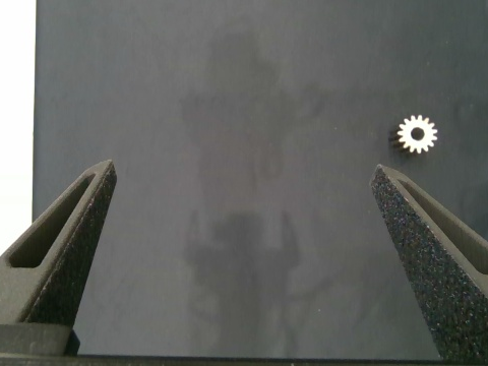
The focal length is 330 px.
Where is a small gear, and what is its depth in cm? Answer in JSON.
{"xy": [416, 132], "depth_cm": 37.2}
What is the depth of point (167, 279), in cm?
40.5
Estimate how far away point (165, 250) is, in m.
0.407
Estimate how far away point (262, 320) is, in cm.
39.1
